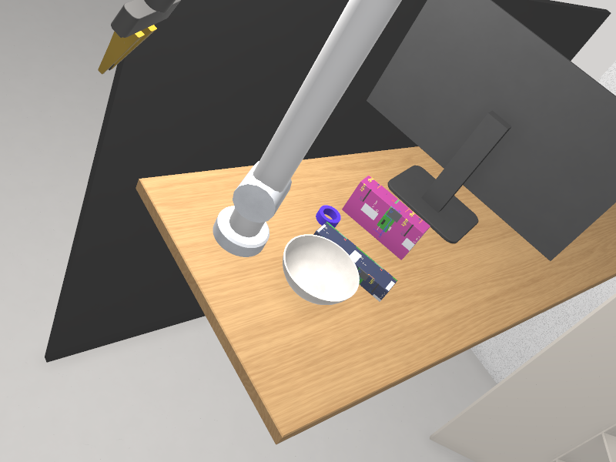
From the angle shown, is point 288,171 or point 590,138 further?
point 590,138

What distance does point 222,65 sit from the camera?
1206 millimetres

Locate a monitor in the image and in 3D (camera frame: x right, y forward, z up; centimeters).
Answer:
(499, 125), at (41.0, 128.5, 22.5)

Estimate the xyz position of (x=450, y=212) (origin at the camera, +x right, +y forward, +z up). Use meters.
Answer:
(0.352, 1.476, 0.045)

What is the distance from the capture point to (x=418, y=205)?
1436 millimetres

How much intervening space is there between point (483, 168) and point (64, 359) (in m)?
1.32

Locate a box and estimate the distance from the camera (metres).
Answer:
(385, 217), 1.264 metres

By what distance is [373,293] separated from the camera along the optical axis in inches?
46.24

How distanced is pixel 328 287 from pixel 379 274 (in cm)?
11.1

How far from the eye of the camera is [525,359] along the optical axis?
2390mm

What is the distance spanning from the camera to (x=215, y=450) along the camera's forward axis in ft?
5.94

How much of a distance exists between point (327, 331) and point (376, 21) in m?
0.54

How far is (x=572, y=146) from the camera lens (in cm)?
123.7

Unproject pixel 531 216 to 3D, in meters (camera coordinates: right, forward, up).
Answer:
(0.501, 1.344, 0.032)

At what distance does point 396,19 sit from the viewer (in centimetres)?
139.0

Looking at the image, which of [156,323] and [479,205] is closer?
[479,205]

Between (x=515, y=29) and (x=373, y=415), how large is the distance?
1.42m

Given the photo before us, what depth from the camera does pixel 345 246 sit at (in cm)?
118.9

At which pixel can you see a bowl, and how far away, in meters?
[319,269], 1.156 meters

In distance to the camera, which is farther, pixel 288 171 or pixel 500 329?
pixel 500 329
